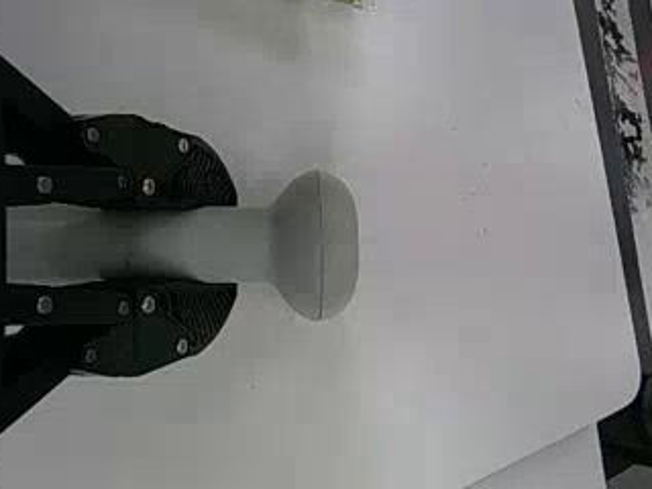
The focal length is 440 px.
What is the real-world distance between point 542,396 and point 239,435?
10.11 inches

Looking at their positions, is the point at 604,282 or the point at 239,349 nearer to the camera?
the point at 239,349

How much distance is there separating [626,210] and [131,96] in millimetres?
2320

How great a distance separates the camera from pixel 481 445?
1.020ft

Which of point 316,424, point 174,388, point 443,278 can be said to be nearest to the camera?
point 174,388

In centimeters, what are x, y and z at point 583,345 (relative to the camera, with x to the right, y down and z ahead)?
(24.3, 9.5, 39.1)

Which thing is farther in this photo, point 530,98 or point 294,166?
point 530,98

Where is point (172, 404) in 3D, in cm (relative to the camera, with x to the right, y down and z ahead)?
(-7.3, 7.7, 22.0)

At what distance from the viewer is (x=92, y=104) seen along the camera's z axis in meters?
0.225

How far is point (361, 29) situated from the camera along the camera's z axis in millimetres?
319

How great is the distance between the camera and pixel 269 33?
28.0 cm

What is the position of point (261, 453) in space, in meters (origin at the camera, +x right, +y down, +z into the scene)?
(-0.033, 0.110, 0.237)

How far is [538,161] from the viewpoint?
40.1 centimetres

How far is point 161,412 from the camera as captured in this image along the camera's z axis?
0.218 m

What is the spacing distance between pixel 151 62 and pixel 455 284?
0.787 ft

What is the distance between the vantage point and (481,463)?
12.16 inches

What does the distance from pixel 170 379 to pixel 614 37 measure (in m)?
2.801

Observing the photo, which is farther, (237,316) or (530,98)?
(530,98)

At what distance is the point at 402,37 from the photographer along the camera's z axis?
33.8 cm

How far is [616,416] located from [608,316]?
1.652m

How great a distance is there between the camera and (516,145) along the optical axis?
38.8cm

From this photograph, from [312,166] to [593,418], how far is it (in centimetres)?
35.0

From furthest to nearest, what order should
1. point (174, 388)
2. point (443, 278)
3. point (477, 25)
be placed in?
1. point (477, 25)
2. point (443, 278)
3. point (174, 388)
